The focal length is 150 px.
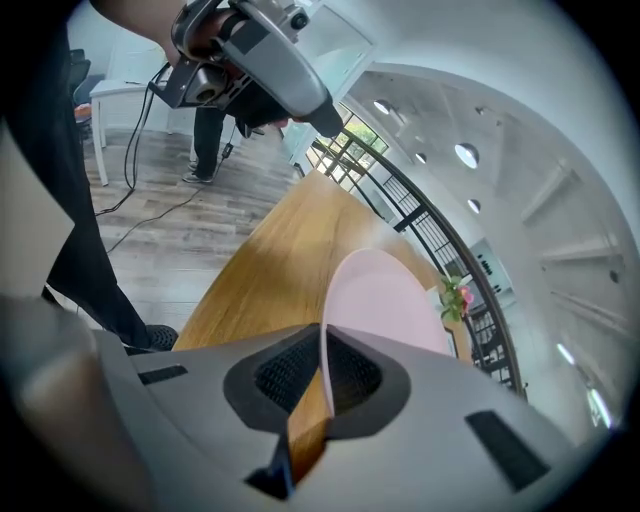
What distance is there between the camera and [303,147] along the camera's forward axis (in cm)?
225.8

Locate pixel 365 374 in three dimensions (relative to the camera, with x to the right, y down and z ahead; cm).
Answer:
(2.3, 6.4, 6.6)

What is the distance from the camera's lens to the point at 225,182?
1285 mm

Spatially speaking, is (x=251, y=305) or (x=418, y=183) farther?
(x=418, y=183)

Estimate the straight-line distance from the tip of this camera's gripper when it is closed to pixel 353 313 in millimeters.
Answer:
57

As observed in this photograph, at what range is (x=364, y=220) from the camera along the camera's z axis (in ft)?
1.584

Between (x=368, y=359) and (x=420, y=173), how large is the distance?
690.7cm

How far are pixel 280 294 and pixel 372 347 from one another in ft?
0.444

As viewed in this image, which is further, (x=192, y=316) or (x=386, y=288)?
(x=386, y=288)

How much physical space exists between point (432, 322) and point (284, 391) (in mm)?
213

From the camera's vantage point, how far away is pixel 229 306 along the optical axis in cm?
14.2

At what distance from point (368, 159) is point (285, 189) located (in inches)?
204.00

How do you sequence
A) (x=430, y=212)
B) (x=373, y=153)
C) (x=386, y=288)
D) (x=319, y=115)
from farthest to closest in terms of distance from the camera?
1. (x=373, y=153)
2. (x=430, y=212)
3. (x=386, y=288)
4. (x=319, y=115)

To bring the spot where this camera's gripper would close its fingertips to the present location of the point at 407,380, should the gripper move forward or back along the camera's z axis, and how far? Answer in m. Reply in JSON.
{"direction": "back", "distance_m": 0.062}

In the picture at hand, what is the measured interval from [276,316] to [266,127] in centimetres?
462.7

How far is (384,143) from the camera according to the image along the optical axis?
5.007m

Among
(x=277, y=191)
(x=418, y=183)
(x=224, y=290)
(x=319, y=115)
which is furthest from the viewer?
(x=418, y=183)

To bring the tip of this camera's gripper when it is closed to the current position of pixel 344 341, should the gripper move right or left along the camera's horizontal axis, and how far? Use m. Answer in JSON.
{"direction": "right", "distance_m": 0.021}

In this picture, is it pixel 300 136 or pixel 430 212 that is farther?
pixel 300 136

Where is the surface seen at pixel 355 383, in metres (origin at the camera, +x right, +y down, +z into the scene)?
(0.020, 0.075, 0.071)

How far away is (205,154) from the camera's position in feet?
3.173

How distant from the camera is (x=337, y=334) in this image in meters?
0.095

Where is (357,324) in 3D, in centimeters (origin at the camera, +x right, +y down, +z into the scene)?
(3.7, 7.3, 14.5)

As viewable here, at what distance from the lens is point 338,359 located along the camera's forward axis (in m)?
0.088

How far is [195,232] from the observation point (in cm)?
86.4

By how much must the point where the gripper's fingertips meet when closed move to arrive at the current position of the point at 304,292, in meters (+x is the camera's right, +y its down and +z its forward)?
(-0.016, 0.001, 0.100)

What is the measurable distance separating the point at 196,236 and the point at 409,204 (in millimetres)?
6402
